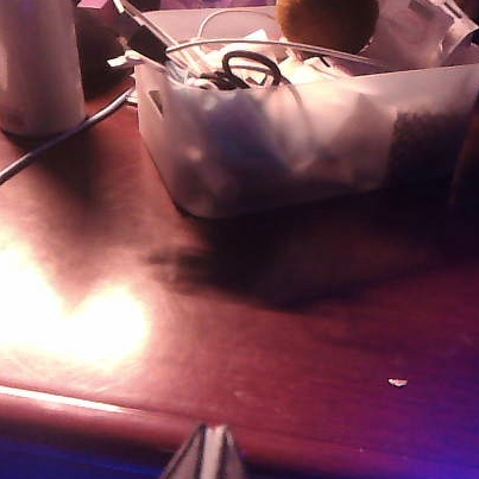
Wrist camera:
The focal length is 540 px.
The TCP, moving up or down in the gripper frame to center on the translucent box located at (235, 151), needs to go 3.8 centimetres down.
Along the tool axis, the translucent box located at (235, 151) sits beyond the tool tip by 22.5 centimetres.
